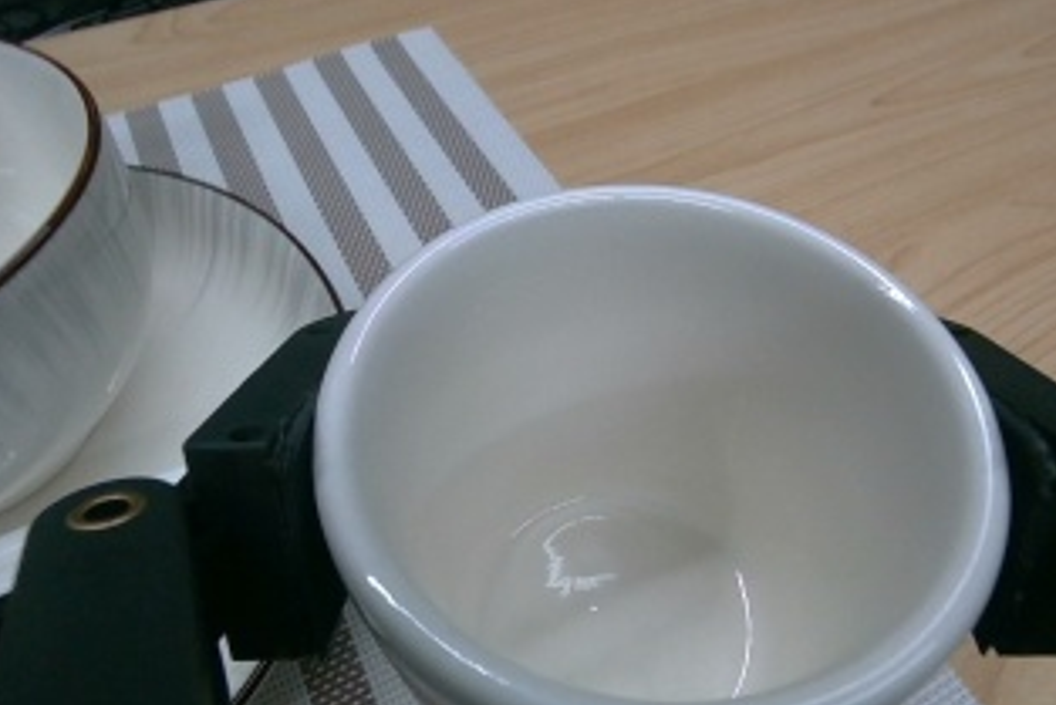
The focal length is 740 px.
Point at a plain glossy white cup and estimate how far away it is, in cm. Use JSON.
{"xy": [659, 460], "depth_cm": 12.3}
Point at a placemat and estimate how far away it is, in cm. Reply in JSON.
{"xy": [362, 139], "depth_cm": 24.8}
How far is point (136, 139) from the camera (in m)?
0.247
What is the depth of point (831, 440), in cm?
9.9
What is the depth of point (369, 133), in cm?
25.1
